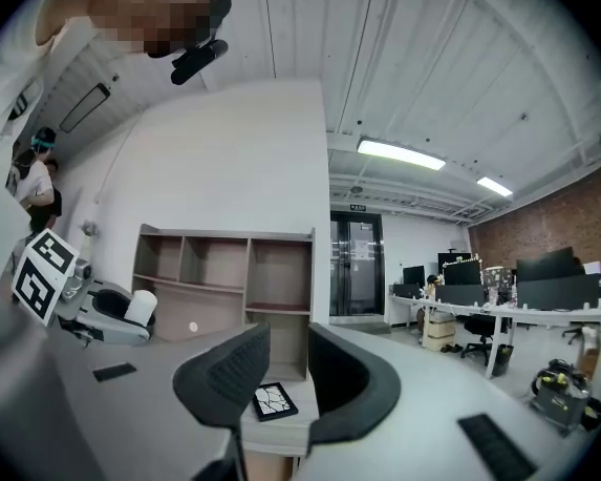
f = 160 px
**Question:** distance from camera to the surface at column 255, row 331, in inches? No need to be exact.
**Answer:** ~4 inches

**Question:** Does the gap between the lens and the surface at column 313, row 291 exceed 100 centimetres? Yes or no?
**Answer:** no

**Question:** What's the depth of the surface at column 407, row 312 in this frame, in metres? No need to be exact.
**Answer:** ~3.21 metres

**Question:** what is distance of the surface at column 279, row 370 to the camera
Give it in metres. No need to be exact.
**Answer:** ~0.55 metres

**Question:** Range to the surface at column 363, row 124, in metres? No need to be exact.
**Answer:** ~1.67 metres

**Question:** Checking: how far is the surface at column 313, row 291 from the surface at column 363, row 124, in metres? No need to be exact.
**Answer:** ~2.10 metres

